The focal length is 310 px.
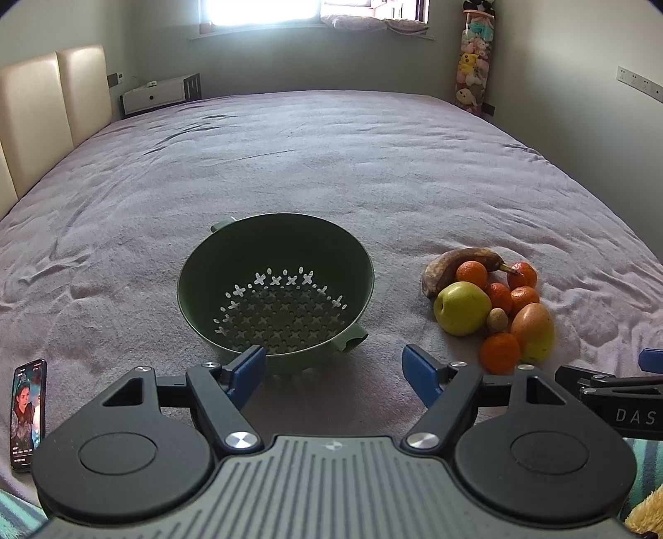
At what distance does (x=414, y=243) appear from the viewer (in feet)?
1.540

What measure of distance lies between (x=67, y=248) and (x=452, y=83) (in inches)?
111.13

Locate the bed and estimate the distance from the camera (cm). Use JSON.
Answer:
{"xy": [331, 166], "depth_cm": 68.0}

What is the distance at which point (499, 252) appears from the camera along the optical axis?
0.461m

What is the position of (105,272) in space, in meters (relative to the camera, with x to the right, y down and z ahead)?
(-0.372, -0.008, 0.407)

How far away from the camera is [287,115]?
1.040 m

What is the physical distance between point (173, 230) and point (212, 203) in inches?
4.09

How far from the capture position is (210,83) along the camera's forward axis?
1.869 metres

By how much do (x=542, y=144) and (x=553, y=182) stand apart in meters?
1.361

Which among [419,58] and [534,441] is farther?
[419,58]

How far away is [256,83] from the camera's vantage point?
76.54 inches

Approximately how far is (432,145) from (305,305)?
0.709 m

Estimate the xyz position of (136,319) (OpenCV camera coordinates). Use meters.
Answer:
(-0.258, 0.055, 0.346)

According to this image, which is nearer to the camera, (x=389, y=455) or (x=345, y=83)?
(x=389, y=455)

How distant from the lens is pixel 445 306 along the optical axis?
1.089ft

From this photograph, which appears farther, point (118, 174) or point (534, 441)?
point (118, 174)

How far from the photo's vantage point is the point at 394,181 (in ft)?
2.070

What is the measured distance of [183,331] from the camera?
1.121 ft
